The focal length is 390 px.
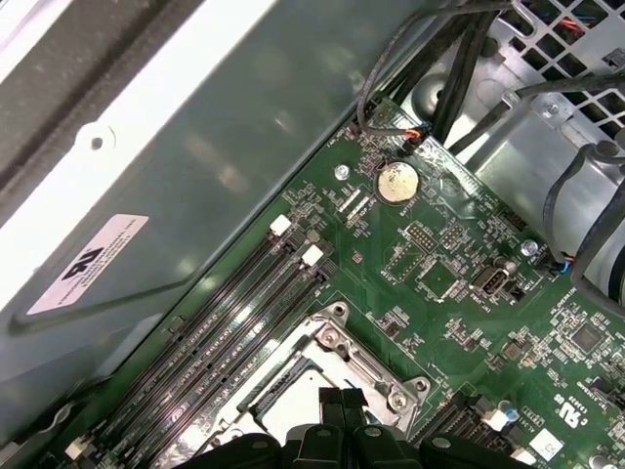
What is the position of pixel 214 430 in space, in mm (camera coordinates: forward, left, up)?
(198, 50, -98)

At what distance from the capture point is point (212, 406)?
198 millimetres

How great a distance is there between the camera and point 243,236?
0.642 feet

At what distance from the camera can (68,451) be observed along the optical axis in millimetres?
183

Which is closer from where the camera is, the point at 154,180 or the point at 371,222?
the point at 154,180

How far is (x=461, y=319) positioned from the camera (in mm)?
193

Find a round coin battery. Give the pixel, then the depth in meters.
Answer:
(398, 181), 0.188 meters

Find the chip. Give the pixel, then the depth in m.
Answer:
(292, 412), 0.189 m

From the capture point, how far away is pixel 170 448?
0.654 ft

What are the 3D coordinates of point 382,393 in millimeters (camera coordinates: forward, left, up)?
(189, -35, -75)

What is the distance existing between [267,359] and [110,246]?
123mm

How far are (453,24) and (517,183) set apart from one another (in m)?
0.091

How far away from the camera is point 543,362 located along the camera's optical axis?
0.630 ft

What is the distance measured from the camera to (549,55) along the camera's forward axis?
7.19 inches

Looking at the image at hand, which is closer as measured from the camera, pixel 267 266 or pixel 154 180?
pixel 154 180

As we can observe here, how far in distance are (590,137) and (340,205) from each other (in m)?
0.139

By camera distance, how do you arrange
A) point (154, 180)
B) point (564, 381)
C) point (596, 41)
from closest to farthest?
point (154, 180) < point (596, 41) < point (564, 381)

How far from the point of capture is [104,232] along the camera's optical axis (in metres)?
0.083

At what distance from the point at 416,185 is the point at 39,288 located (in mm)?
157
